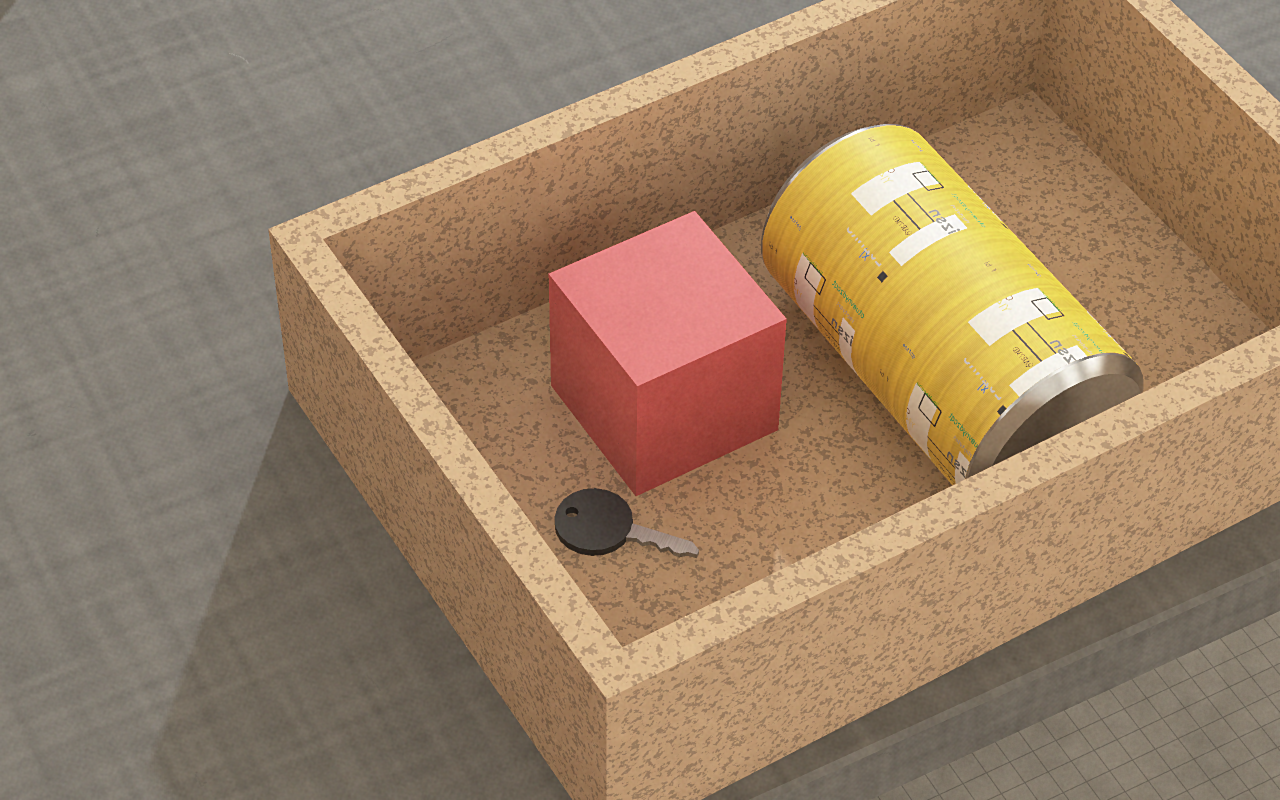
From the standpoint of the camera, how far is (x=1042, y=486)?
812mm

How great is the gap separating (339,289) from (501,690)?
128mm

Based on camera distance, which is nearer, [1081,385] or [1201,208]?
[1081,385]

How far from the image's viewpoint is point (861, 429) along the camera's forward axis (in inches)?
36.08

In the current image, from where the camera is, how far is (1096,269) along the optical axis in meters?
0.963

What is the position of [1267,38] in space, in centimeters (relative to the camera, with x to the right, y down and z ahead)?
(22.7, -13.1, 104.2)

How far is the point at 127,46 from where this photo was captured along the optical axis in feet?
3.388

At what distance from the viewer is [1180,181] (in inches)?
37.71

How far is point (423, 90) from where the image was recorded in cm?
101.9

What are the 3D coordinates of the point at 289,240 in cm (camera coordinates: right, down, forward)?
(-10.6, -4.8, 86.8)

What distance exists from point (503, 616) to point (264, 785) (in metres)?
0.087

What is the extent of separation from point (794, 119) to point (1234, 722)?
1056mm

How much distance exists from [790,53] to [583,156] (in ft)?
0.256

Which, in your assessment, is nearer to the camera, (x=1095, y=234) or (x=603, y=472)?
(x=603, y=472)

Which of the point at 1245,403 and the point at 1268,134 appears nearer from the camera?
the point at 1245,403

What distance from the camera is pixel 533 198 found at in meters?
0.910

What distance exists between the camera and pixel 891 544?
2.612ft
